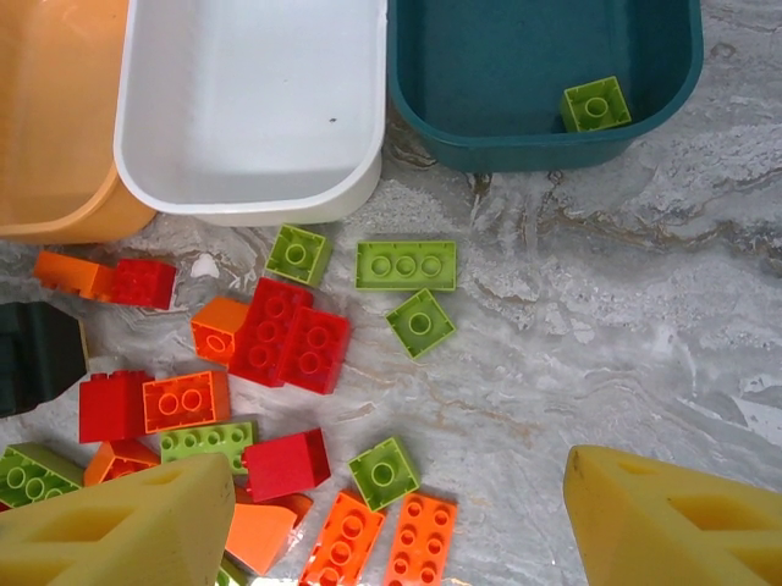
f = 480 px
If someone behind the camera can't find the green square brick @ x=384, y=470, should I say check to the left or right of the lime green lego @ x=593, y=106?
left
Suppose the green square brick @ x=384, y=470 is moved to where the small lime brick @ x=226, y=438 now sits. Which way does it go in the image, right or left?
left
Reading the photo row by row from the top, which of the green square brick @ x=384, y=470 or the lime green lego @ x=593, y=106 would you reach first?
the lime green lego
Name the side of the small lime brick @ x=226, y=438 where the lime green lego @ x=593, y=106 is, right or left.
right
